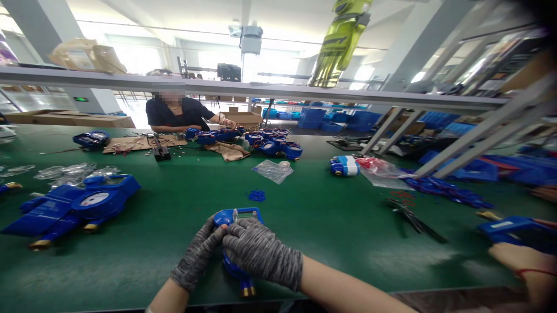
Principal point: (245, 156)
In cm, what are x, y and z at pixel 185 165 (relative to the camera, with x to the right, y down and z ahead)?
(-32.6, 6.5, 73.1)

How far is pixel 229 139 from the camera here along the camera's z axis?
109.6 centimetres

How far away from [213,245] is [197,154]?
66.9 centimetres

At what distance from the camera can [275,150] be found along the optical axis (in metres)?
0.814

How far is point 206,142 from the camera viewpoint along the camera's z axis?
0.920m

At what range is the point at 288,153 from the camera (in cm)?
79.4

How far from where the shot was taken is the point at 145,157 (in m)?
0.794

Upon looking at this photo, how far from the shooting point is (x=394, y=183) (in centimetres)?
69.7

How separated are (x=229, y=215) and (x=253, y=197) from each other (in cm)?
20.9

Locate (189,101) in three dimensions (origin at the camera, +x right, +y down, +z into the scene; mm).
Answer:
(-481, -612, 1148)

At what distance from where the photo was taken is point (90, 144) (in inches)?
33.28

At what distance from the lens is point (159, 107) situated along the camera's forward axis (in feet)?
3.629

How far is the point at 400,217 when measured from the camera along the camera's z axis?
0.493m

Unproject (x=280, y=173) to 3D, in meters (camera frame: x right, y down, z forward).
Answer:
(0.164, 0.108, 0.647)
